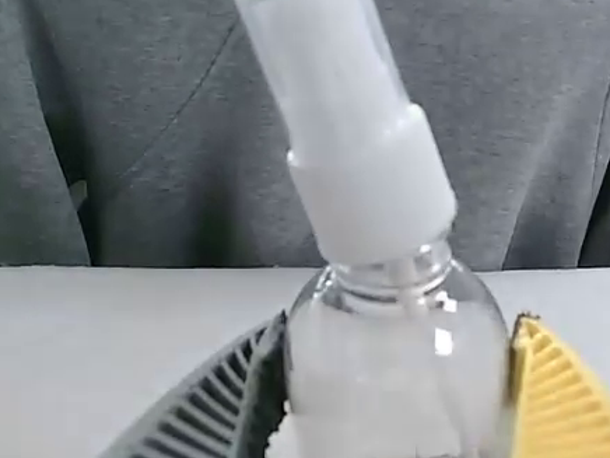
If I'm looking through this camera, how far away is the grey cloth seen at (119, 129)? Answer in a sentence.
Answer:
The grey cloth seen at (119, 129) is at a depth of 0.444 meters.
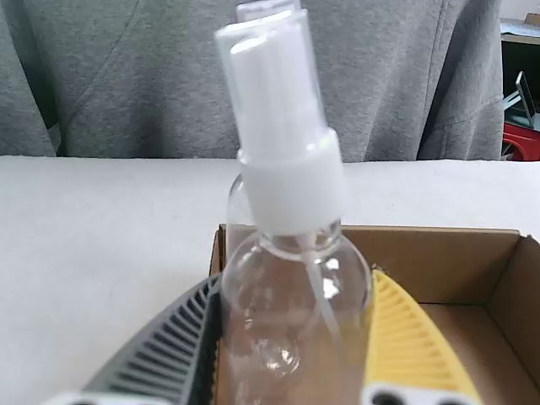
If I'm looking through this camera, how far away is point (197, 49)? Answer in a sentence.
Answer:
Point (197, 49) is at a depth of 0.332 meters.
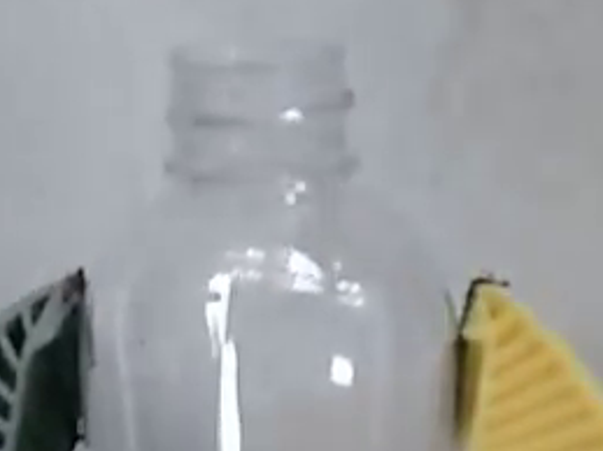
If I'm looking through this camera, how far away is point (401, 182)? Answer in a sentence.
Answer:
Point (401, 182) is at a depth of 0.252 meters.
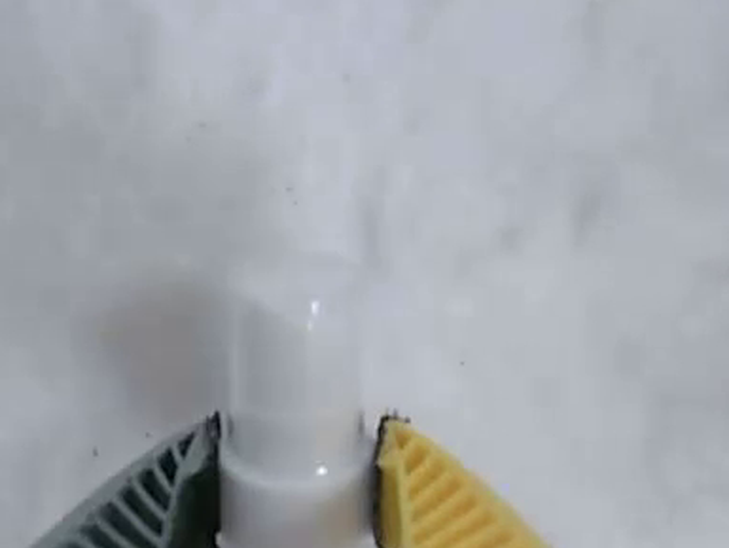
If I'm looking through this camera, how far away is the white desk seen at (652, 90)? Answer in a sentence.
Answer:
The white desk seen at (652, 90) is at a depth of 0.146 meters.
